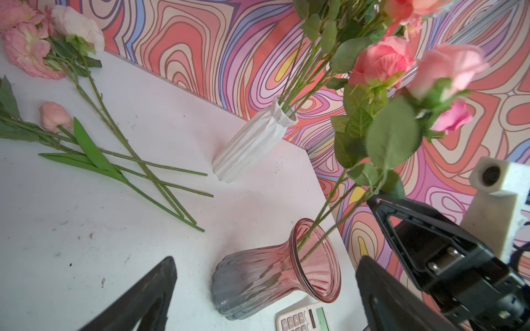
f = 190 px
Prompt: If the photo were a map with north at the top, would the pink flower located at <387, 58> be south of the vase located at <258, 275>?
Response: no

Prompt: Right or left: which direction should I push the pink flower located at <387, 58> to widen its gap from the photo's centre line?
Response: right

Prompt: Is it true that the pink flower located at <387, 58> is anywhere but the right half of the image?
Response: no

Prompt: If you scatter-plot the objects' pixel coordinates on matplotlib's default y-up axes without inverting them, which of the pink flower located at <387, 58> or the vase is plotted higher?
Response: the vase

